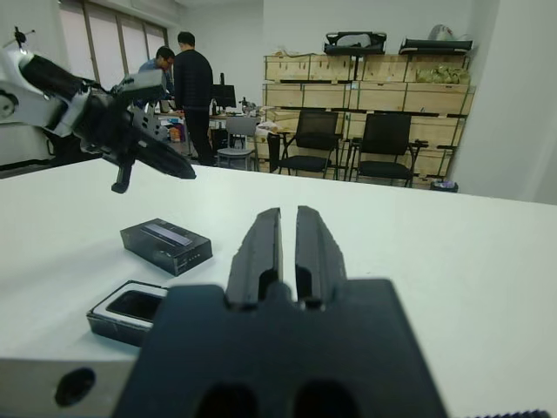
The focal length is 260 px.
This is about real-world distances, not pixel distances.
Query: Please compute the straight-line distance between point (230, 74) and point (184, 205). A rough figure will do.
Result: 4.4 metres
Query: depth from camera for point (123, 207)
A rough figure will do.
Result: 0.5 metres
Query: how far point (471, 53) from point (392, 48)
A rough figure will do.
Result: 0.7 metres
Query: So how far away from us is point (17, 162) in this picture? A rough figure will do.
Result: 2.7 metres
